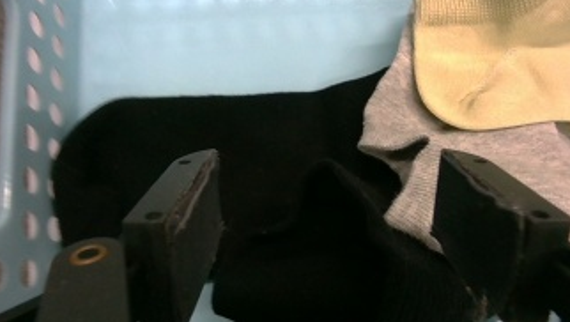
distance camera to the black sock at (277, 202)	17cm
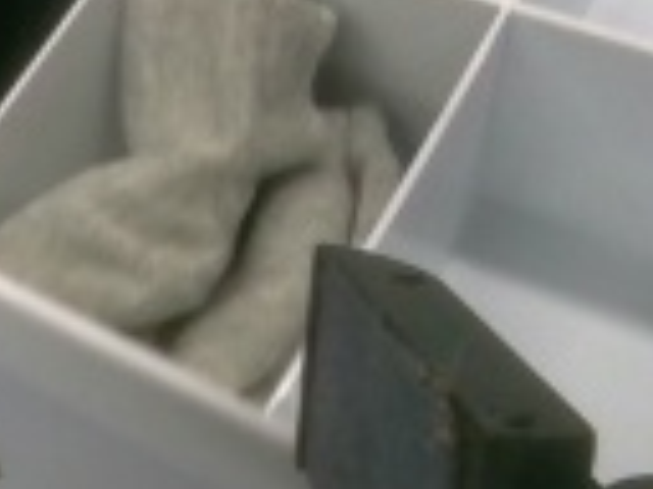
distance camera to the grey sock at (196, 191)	17cm
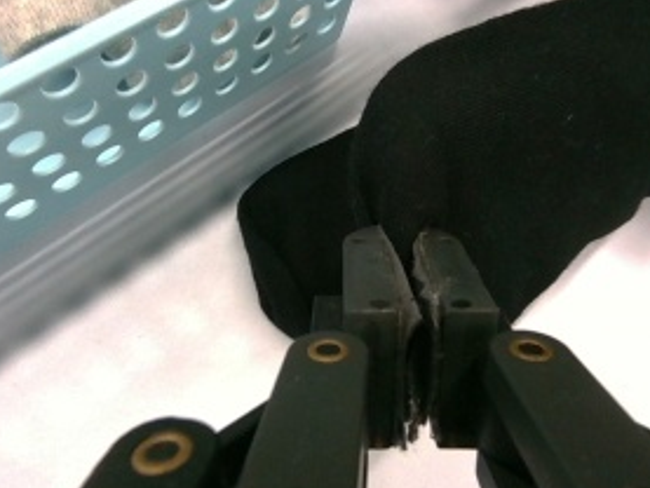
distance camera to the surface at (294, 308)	18cm
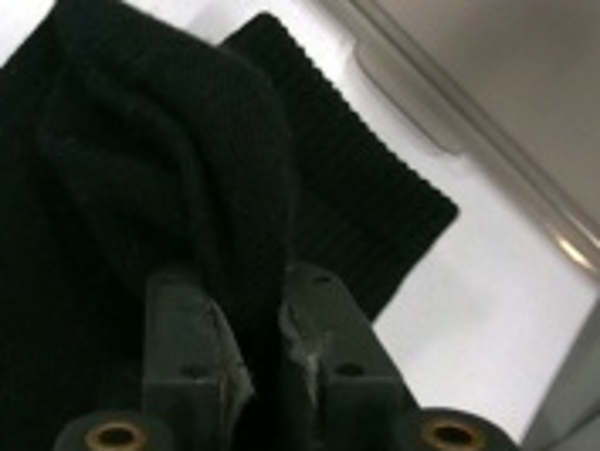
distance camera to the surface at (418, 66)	22cm
